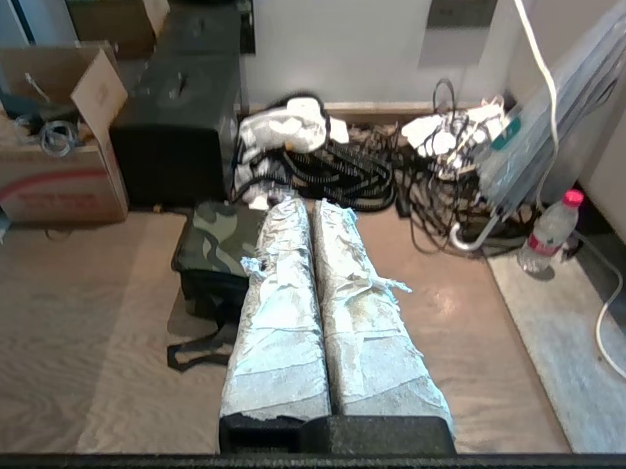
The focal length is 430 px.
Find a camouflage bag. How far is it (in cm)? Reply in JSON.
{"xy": [218, 239], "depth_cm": 80.4}
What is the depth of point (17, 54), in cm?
101.9
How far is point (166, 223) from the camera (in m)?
1.086
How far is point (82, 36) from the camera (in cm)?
119.4
